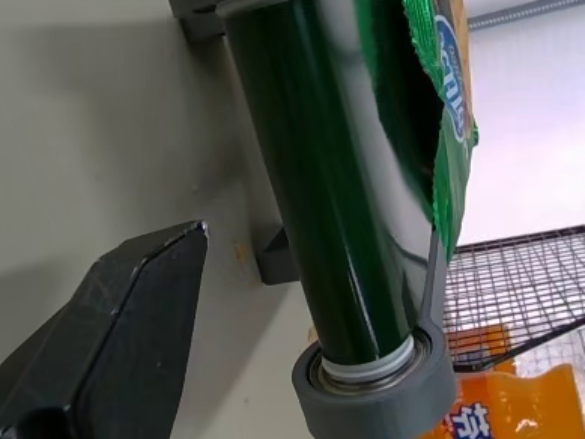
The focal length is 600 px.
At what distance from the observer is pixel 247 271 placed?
0.225 m

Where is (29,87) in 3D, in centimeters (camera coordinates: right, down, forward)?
(-5.8, -2.9, 13.8)

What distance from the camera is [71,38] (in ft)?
0.508

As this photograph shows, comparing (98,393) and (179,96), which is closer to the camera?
(98,393)

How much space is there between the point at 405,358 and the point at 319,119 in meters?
0.064

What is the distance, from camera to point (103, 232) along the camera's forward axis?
15.2 cm

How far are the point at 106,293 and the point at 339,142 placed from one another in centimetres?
7.6

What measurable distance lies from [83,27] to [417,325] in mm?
118

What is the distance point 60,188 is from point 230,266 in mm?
82

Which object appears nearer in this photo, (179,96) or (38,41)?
(38,41)

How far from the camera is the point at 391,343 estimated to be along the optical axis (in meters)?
0.148

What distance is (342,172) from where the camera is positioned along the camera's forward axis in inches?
5.52

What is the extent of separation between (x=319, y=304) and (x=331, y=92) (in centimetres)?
5.2

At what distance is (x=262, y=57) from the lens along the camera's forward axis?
0.443ft

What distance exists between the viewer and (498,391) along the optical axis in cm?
35.1

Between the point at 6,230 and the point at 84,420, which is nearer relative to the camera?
the point at 84,420

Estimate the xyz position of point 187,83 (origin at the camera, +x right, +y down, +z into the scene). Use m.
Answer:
(-0.036, -0.047, 0.208)

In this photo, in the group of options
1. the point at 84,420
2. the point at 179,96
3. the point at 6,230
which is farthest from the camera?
the point at 179,96

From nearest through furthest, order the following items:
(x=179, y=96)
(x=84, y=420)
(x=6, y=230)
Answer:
(x=84, y=420)
(x=6, y=230)
(x=179, y=96)

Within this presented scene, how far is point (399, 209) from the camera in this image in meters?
0.153

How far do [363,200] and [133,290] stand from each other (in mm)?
77

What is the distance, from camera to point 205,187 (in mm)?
207

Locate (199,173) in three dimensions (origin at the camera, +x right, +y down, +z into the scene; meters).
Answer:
(-0.031, -0.016, 0.205)
